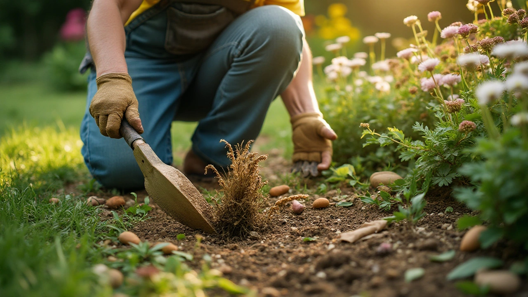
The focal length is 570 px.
Measure the straight-line distance from the brown work glove at <115, 104> to the blue jeans at <198, 88>. Answer in a sentence.
The 3D distance between the brown work glove at <115, 104> and the blue jeans at <198, 88> comes to 12.7 inches.

the depth at the brown leather shoe at <195, 166>? Answer in a sentence.
The camera is separated from the brown leather shoe at <195, 166> by 47.3 inches.

Distance of the tan rock at <498, 281> from the lens? Answer in a sentence.
The tan rock at <498, 281> has a depth from the camera of 25.3 inches.

does the blue jeans at <198, 88> sit closer to the lens than the brown work glove at <115, 104> does
True or false?
False

